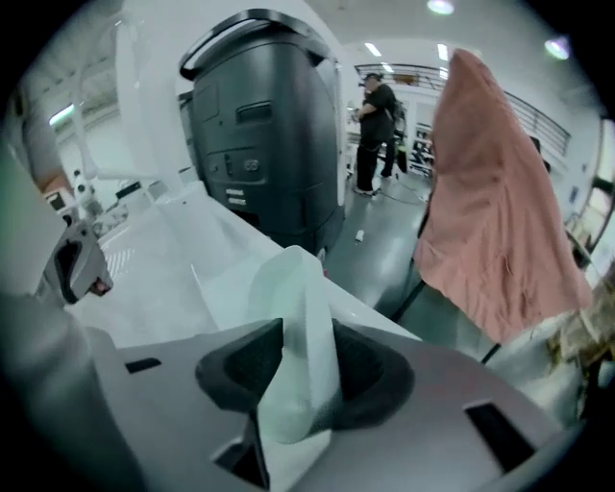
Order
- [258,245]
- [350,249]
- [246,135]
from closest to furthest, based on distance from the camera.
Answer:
[258,245], [246,135], [350,249]

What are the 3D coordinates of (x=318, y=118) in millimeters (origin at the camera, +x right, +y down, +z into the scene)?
(35, -411, 374)

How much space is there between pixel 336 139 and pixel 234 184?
45.4 centimetres

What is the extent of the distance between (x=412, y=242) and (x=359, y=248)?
49.8 centimetres

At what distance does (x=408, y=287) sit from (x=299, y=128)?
2.960ft

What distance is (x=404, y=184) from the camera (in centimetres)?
228.8

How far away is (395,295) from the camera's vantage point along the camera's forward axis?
68.1cm

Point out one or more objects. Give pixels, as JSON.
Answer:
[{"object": "soap dish", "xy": [297, 328]}]

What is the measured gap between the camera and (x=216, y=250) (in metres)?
0.16

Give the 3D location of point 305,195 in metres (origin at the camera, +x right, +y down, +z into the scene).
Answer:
(-0.008, -0.173, 0.469)

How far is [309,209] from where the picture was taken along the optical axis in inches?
19.97

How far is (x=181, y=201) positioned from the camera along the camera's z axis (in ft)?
0.34

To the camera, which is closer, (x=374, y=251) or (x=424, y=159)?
(x=374, y=251)

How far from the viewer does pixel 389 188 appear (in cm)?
194.0

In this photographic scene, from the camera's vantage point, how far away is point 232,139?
37.7 cm

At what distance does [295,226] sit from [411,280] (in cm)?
75.4

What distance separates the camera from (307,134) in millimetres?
367

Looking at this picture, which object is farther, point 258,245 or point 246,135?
point 246,135
